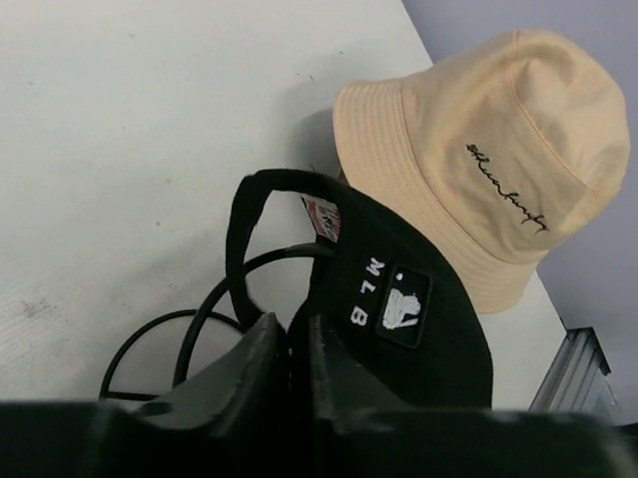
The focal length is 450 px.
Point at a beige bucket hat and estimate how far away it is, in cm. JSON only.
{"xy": [496, 148], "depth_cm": 33.1}
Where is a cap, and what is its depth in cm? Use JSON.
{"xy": [393, 298], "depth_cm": 15.5}
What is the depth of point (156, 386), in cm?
33.2
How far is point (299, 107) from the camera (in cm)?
47.8
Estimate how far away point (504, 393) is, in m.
0.595
